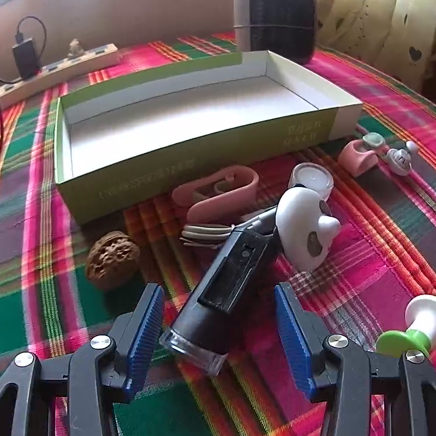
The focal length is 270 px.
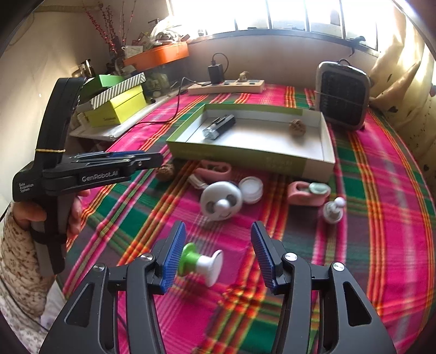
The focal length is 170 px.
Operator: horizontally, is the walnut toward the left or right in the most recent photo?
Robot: right
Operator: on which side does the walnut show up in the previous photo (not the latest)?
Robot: left
